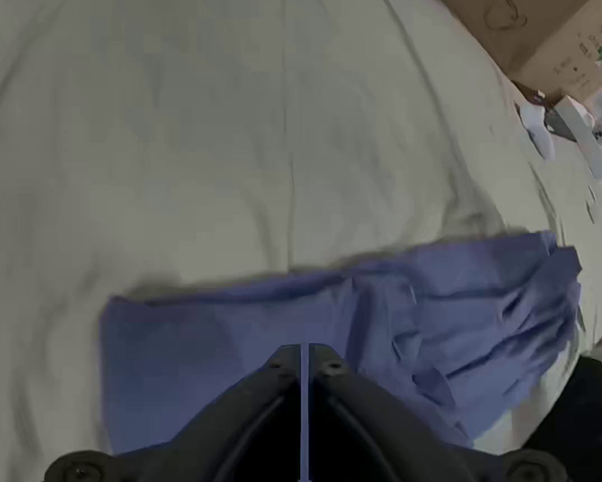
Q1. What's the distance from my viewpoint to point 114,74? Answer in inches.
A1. Around 8.3 inches

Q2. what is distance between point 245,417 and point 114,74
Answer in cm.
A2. Around 26.7 centimeters

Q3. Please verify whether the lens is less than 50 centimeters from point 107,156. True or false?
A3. True

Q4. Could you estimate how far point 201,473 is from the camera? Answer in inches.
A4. Around 2.0 inches

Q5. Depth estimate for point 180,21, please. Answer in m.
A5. Around 0.244 meters

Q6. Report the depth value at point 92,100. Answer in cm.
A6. Around 20.6 centimeters

